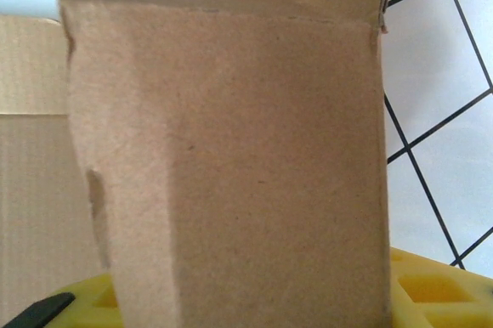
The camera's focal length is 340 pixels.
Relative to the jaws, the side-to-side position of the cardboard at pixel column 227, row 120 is 0.9cm left.
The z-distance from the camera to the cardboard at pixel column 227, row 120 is 5.6cm.
